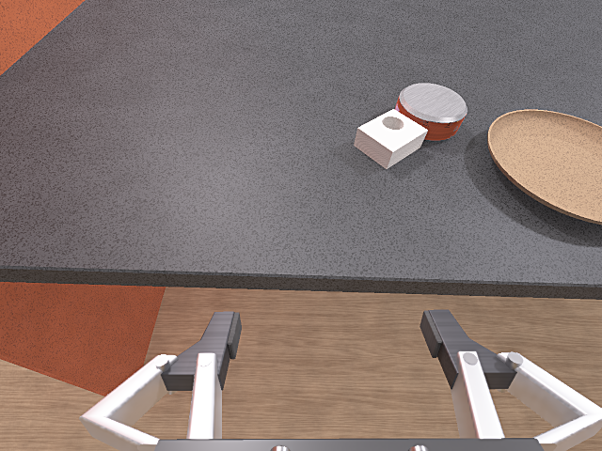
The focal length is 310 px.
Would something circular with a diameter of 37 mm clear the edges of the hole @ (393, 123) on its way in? no
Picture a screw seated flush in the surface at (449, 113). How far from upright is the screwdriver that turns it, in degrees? 2
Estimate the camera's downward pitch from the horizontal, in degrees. 53
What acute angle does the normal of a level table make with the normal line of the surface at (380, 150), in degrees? 89
